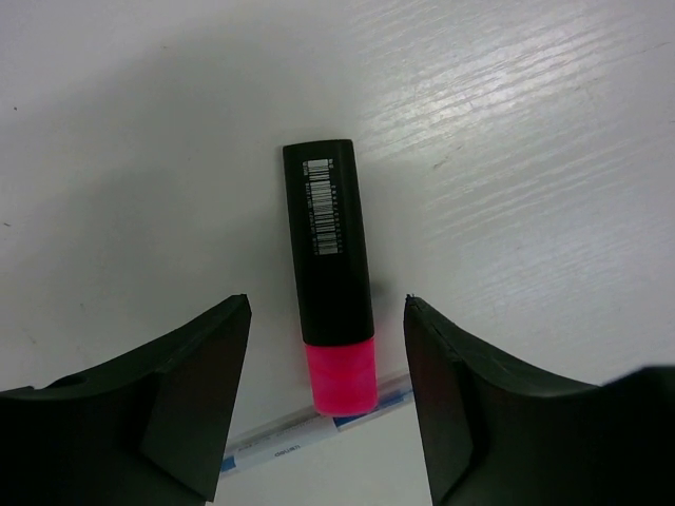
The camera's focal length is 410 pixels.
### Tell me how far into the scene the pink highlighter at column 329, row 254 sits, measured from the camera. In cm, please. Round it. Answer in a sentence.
Seen from the camera, the pink highlighter at column 329, row 254 lies at a depth of 14 centimetres.

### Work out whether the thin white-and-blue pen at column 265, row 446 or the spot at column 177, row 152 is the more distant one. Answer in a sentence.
Looking at the thin white-and-blue pen at column 265, row 446 and the spot at column 177, row 152, the one further back is the thin white-and-blue pen at column 265, row 446.

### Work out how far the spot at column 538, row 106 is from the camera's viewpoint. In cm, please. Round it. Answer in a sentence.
The range from the camera to the spot at column 538, row 106 is 14 centimetres.

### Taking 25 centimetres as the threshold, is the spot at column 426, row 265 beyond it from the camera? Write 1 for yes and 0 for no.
0

